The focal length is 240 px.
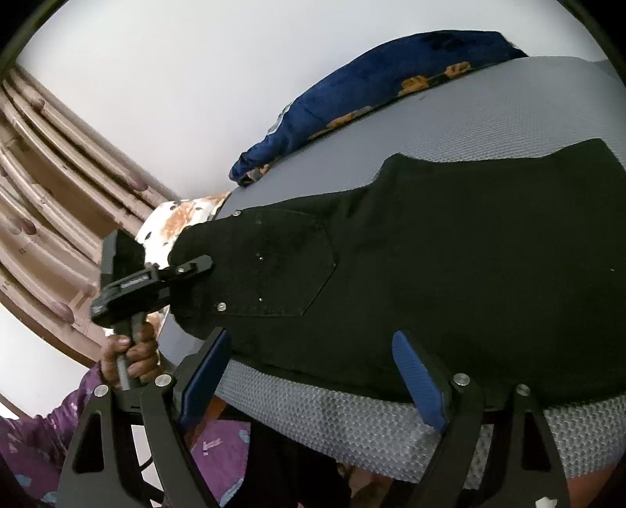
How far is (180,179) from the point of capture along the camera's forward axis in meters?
0.931

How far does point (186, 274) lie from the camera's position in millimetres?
254

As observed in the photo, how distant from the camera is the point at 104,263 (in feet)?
0.714

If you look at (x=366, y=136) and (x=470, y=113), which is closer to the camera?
(x=470, y=113)

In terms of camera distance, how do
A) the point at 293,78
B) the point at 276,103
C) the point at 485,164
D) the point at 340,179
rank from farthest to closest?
the point at 276,103, the point at 293,78, the point at 340,179, the point at 485,164

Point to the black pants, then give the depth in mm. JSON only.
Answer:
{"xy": [450, 274], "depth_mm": 156}

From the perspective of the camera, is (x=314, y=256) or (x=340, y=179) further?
(x=340, y=179)

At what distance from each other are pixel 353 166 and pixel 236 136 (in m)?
0.524

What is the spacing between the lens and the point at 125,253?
25.2 cm

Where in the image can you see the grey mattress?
[548,117]

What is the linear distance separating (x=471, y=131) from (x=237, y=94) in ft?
2.004

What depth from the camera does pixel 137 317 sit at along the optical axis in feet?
0.749

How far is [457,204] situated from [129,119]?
3.729ft

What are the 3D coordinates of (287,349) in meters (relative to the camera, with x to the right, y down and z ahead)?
(-0.022, 0.081, 0.226)

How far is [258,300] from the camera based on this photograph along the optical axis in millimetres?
270

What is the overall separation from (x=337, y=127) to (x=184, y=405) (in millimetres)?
568

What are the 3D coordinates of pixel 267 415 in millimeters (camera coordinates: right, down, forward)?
(-43, 153, 211)

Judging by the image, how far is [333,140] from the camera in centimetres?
46.1

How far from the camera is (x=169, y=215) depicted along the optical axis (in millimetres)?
786
